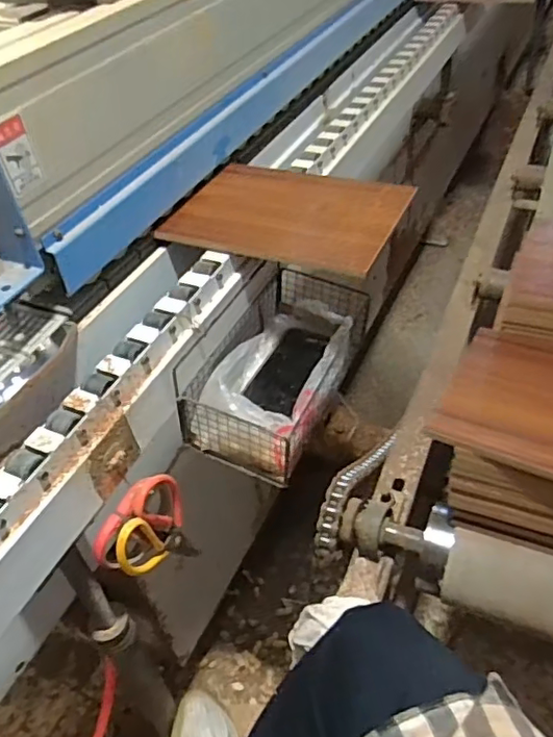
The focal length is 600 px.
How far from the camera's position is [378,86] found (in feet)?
3.602

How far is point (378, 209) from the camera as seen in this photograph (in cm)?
72.2

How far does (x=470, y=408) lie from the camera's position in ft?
2.271

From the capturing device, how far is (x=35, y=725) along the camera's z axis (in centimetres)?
124.7

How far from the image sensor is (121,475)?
597 mm

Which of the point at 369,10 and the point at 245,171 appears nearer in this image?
the point at 245,171

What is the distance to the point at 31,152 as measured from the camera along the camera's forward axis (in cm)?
54.4

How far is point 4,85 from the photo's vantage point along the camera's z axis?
0.517 m

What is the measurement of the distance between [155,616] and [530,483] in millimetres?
658

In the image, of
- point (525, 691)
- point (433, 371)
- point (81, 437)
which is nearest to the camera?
point (81, 437)

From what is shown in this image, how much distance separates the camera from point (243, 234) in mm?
720

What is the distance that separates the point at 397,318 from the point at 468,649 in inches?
44.06

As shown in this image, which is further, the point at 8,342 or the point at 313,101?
the point at 313,101

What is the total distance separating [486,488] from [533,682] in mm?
849

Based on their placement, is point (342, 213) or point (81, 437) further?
point (342, 213)

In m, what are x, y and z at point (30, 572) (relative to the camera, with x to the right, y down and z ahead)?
(-0.209, 0.173, 0.512)

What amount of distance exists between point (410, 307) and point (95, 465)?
5.605ft

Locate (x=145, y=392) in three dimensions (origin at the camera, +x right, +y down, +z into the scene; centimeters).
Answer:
(-13.3, 2.5, 60.7)

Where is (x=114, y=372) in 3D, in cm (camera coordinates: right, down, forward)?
(-15.5, 0.3, 57.4)

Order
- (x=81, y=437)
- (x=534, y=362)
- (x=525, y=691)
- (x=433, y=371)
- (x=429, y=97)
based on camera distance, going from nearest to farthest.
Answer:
(x=81, y=437) < (x=534, y=362) < (x=433, y=371) < (x=525, y=691) < (x=429, y=97)

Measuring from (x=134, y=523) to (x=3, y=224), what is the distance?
31.4cm

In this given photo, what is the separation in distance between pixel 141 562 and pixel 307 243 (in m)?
0.403

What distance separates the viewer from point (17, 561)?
496 millimetres
